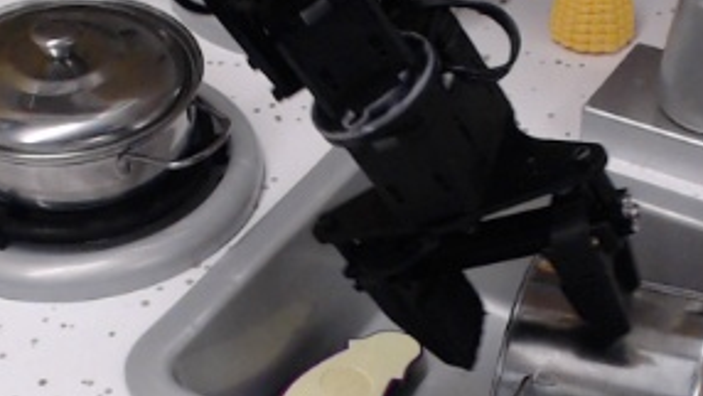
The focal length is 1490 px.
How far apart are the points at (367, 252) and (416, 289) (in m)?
0.02
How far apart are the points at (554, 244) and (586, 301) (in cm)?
2.5
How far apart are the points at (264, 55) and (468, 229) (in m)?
0.09
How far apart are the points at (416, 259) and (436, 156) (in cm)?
5.5
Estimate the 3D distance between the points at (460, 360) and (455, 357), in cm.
0.2
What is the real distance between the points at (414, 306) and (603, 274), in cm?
6.6
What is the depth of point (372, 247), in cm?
47.0
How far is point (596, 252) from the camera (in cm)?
43.7
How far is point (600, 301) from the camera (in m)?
0.45
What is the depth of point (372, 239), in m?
0.47
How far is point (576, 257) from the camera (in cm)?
43.7
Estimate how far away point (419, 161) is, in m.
0.42
